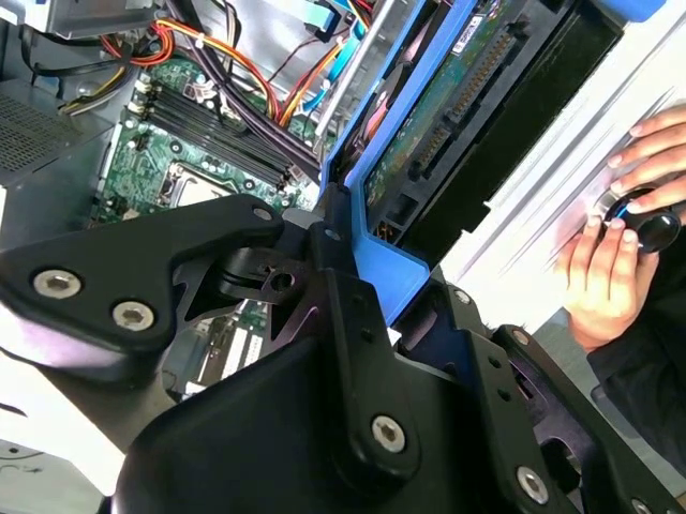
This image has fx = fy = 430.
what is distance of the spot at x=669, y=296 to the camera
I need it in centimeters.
It's roughly 63.8cm from the lens.
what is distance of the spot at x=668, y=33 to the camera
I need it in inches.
Maybe 14.3in.
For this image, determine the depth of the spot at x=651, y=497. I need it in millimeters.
The depth is 81mm.
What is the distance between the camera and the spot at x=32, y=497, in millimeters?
It's 2009mm away.
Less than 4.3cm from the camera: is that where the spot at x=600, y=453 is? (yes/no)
no
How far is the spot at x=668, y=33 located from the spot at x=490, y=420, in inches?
~17.4in
